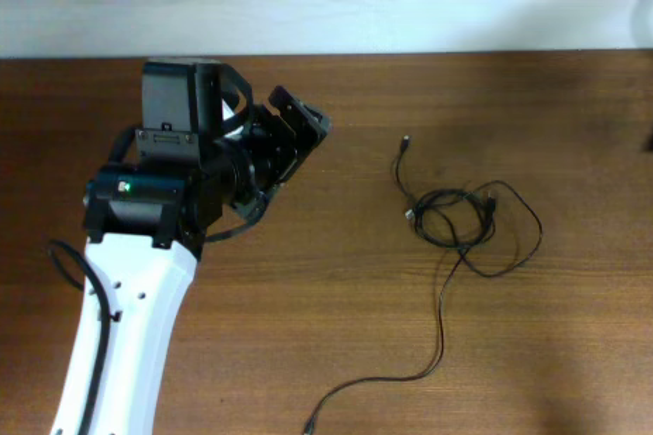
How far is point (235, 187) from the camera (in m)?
0.570
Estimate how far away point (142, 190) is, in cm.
45.8
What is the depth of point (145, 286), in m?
0.437
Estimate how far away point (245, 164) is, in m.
0.579
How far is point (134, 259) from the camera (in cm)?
44.2
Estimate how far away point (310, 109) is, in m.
0.664
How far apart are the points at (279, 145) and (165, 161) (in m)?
0.125
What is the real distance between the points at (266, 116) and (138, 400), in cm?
29.3
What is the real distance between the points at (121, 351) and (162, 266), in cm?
6.2
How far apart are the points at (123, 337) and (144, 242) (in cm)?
6.6
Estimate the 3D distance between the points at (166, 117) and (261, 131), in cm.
12.4
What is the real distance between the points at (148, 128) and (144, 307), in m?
0.151
